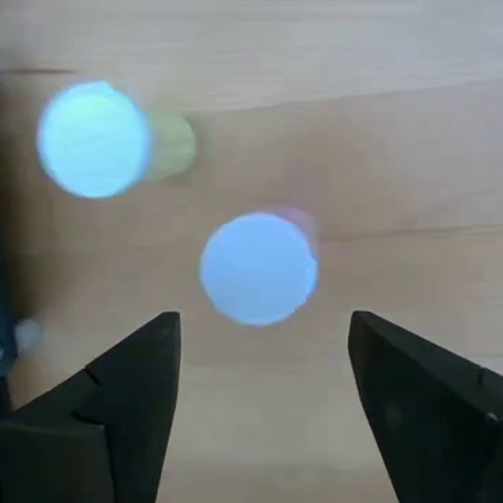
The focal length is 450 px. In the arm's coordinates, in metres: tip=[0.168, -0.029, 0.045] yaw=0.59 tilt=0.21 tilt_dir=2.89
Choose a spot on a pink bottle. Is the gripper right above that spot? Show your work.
Pink bottle: at (259, 268)
Spot straight below the gripper: (262, 334)
Error right in the picture ≈ -0.001 m
Error up in the picture ≈ 0.015 m
Picture right, in the arm's axes = (cos(yaw), sin(yaw)) = (cos(0.59), sin(0.59)) = (0.831, 0.556)
Picture up, in the arm's axes = (-sin(yaw), cos(yaw)) = (-0.556, 0.831)
Move = error right * picture right + error up * picture up = -0.001 * (0.831, 0.556) + 0.015 * (-0.556, 0.831) = (-0.009, 0.012) m
New position = tip + move = (0.168, -0.029) + (-0.009, 0.012) = (0.159, -0.017) m
Distance to move = sqrt((-0.009)^2 + 0.012^2) = 0.015 m
Lined up (within 0.02 m)? 0.015 < 0.02, so yes
